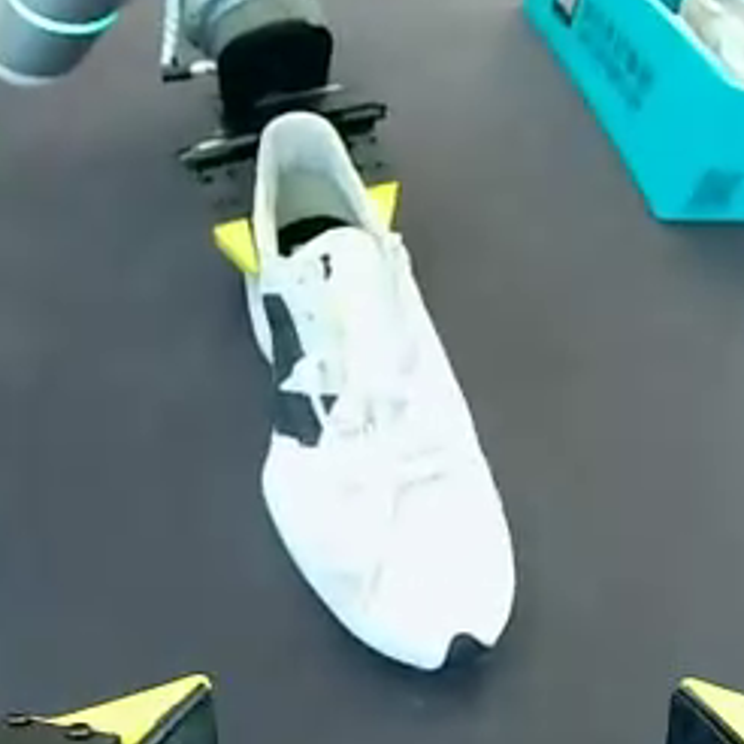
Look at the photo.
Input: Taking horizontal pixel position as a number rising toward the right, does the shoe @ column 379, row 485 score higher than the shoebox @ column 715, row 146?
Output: no
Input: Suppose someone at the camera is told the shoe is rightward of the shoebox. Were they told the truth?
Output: no
